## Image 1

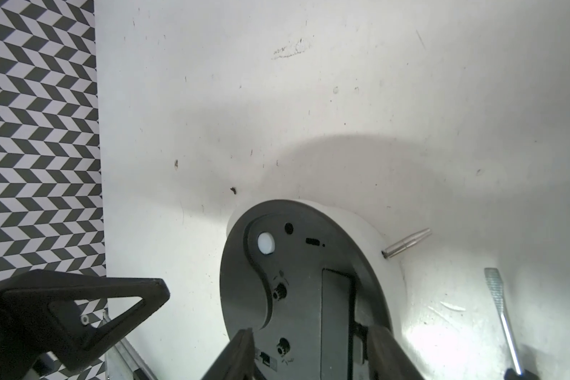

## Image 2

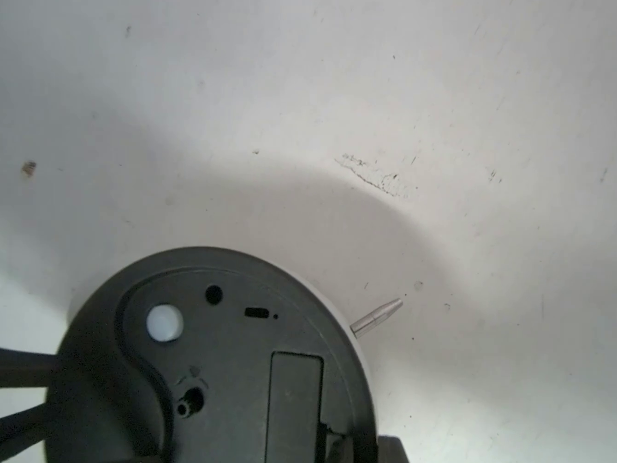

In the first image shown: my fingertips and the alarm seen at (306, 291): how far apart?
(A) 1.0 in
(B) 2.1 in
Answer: A
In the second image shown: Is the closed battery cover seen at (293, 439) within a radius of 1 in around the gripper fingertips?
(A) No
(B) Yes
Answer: B
